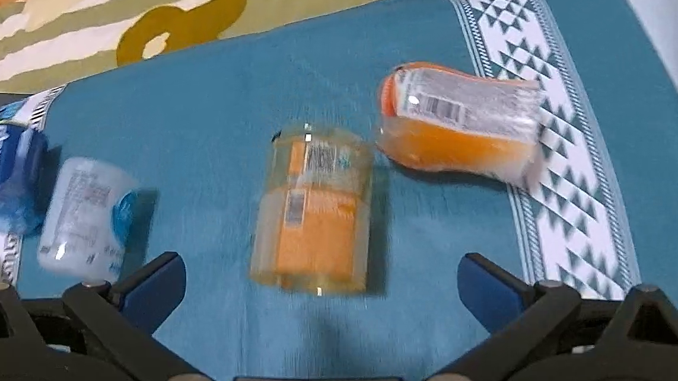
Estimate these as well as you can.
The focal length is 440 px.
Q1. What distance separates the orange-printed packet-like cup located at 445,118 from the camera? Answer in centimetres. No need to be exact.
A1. about 21 centimetres

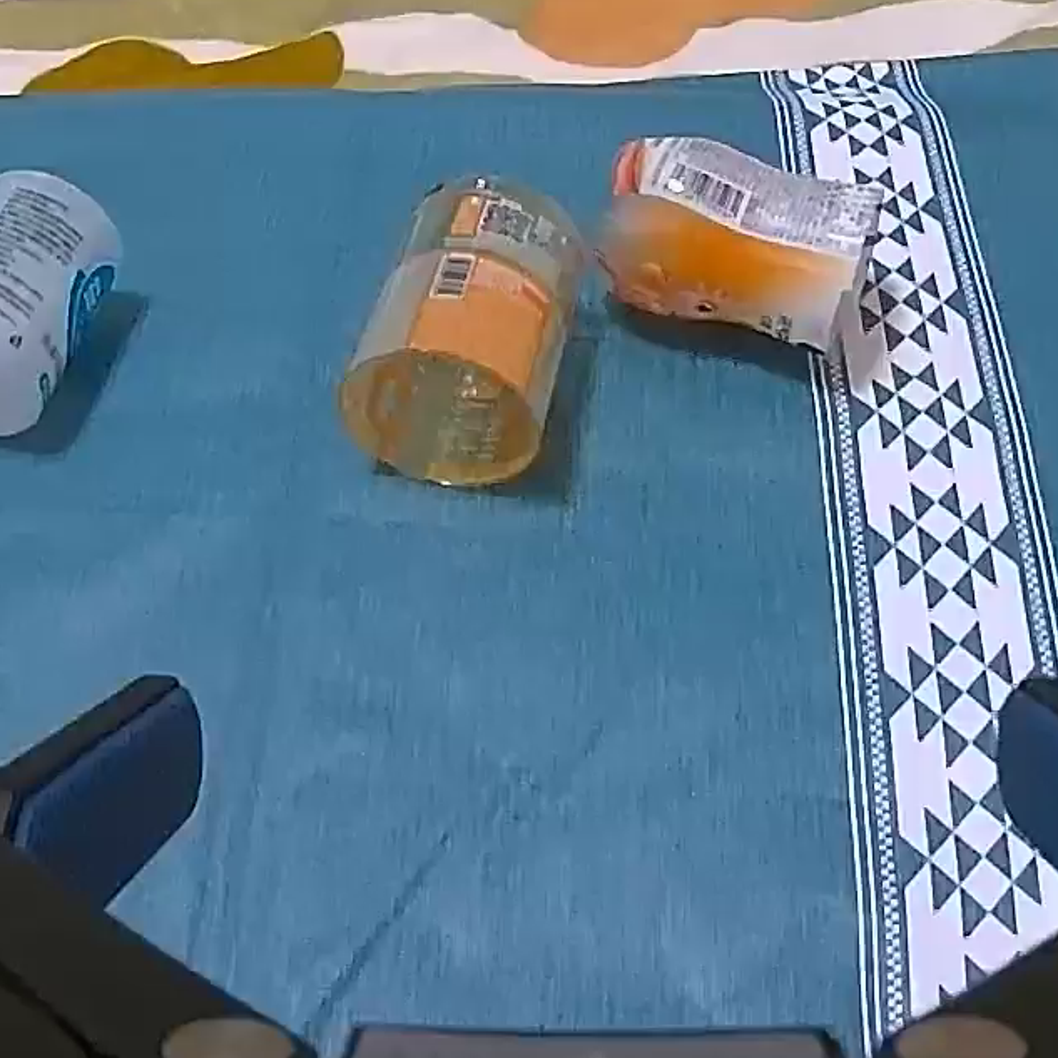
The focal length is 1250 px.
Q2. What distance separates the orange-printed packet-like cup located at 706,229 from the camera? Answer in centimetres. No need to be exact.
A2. about 38 centimetres

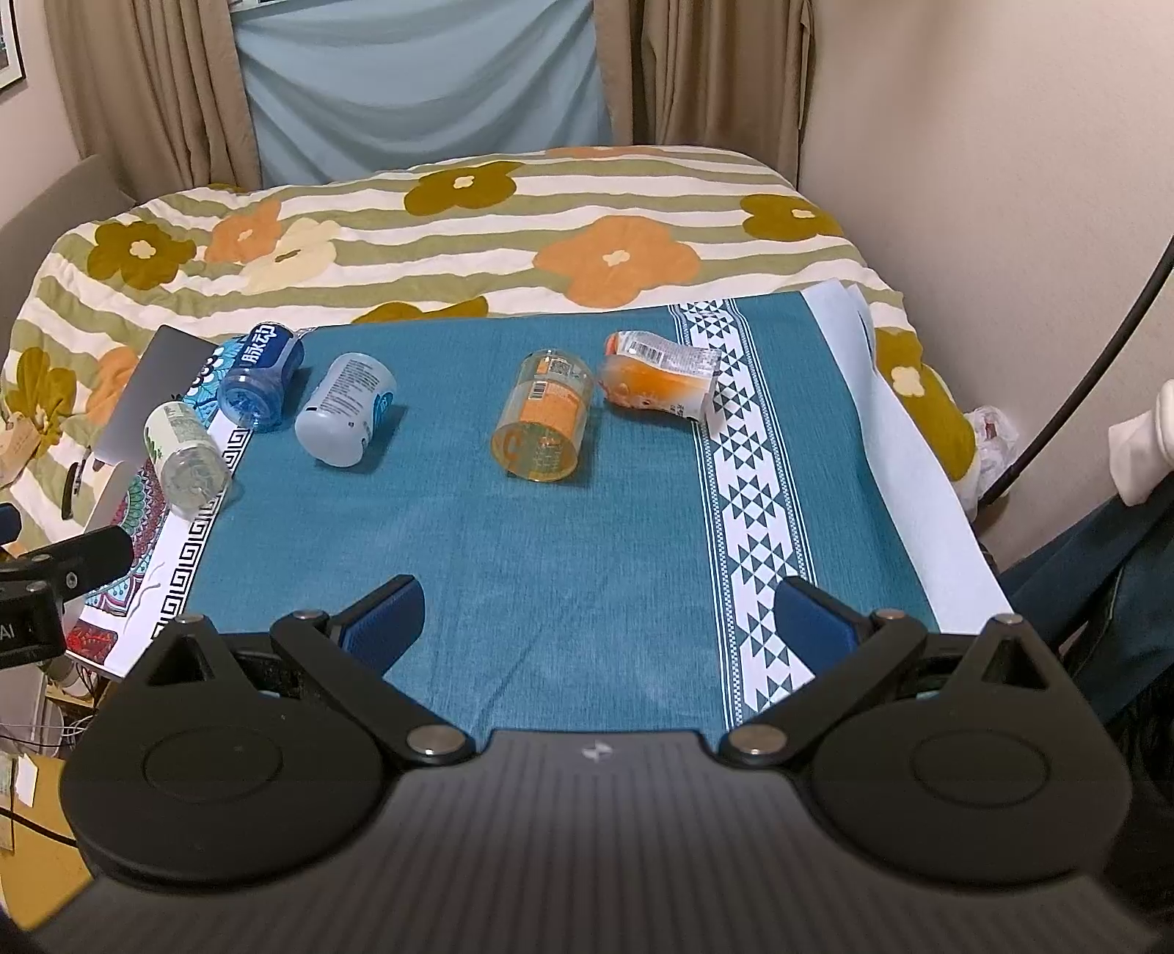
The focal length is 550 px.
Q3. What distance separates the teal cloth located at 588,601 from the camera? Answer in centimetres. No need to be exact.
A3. about 33 centimetres

